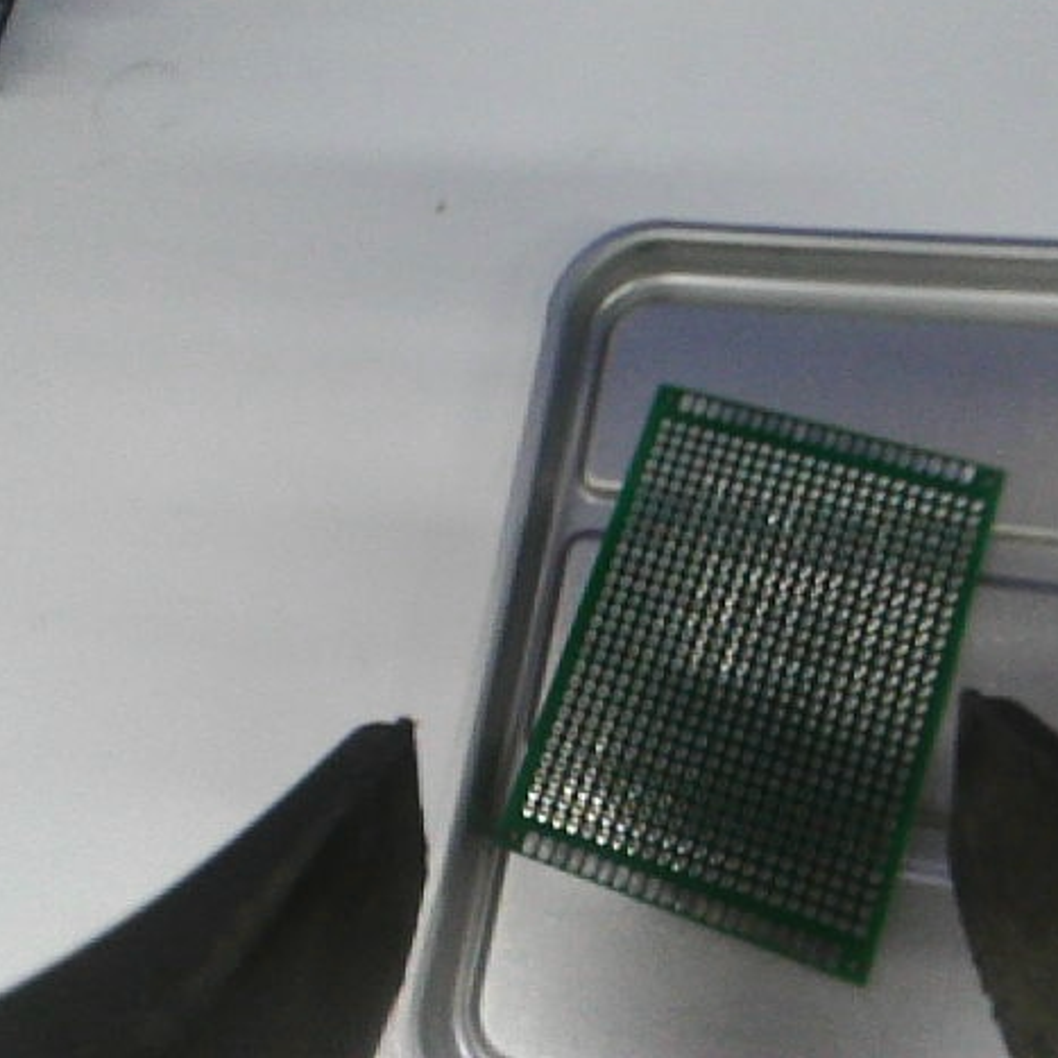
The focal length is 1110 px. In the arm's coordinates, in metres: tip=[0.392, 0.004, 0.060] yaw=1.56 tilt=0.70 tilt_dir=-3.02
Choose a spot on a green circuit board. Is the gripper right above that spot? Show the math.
Green circuit board: pixel (723, 769)
Where the gripper would land: (733, 819)
Offset right in the picture ≈ -0.001 m
Offset up in the picture ≈ 0.008 m
Picture right, in the arm's axes = (cos(yaw), sin(yaw)) = (cos(1.56), sin(1.56)) = (0.011, 1.000)
Picture up, in the arm's axes = (-sin(yaw), cos(yaw)) = (-1.000, 0.011)
Move = offset right · picture right + offset up · picture up = -0.001 · (0.011, 1.000) + 0.008 · (-1.000, 0.011) = (-0.008, -0.001) m
Target = tip + move = (0.392, 0.004) + (-0.008, -0.001) = (0.384, 0.003) m
Length of the move = √((-0.008)² + (-0.001)²) = 0.008 m
Lined up (within 0.02 m)? 0.008 < 0.02, so yes
